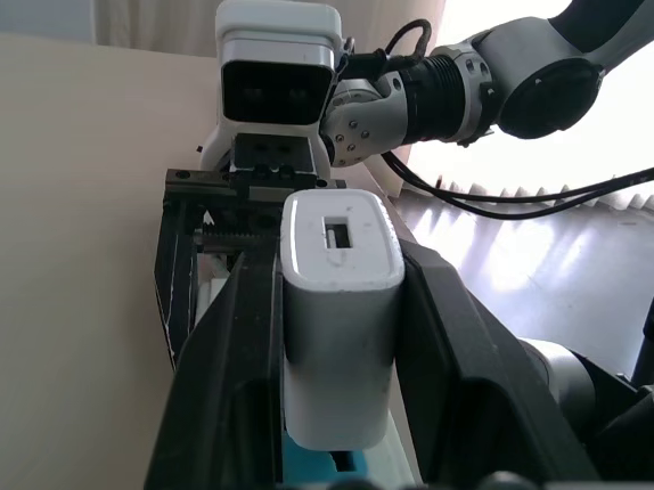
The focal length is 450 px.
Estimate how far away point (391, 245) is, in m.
0.09
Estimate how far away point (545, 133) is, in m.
0.29
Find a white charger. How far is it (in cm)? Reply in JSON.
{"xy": [340, 318], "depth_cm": 8.0}
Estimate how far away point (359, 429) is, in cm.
9.5
